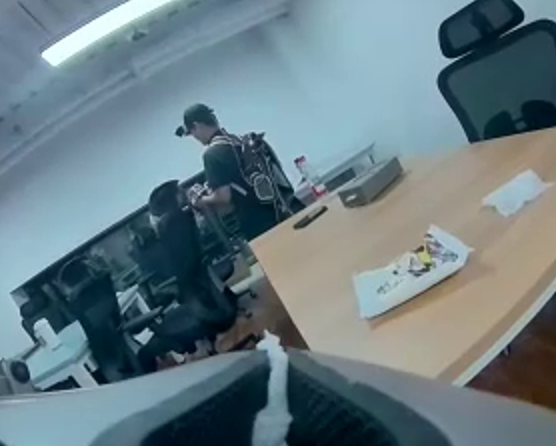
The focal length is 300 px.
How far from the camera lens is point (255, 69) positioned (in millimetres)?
3072

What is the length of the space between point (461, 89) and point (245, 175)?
45.84 inches

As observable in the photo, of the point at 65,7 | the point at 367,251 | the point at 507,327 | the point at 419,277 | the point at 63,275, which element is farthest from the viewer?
the point at 65,7

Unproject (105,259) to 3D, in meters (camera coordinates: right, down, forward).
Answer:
(-1.928, 0.416, 3.113)

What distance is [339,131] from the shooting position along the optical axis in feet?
10.273

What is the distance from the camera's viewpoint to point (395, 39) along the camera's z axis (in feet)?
5.893

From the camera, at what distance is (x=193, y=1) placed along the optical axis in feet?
8.703

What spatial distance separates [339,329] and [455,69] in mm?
1193

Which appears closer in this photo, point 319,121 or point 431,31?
point 431,31

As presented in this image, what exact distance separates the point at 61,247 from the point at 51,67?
74.50 inches

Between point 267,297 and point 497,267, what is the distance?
2.554m

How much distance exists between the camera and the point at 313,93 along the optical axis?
10.040 feet

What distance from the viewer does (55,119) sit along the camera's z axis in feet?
7.535

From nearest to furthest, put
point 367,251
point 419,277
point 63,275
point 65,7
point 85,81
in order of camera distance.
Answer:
point 419,277
point 367,251
point 63,275
point 65,7
point 85,81

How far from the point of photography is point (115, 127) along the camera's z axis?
290.8 cm

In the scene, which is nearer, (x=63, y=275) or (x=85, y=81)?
(x=63, y=275)

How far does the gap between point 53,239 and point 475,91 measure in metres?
3.856

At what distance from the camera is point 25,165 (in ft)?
9.048

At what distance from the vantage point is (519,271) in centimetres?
31.3

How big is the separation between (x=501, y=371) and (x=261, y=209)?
136.3cm

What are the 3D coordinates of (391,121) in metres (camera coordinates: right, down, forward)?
(0.934, -0.836, 2.332)

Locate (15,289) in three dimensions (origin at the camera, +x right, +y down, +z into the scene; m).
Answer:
(-3.069, 0.807, 2.861)

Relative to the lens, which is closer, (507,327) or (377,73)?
(507,327)
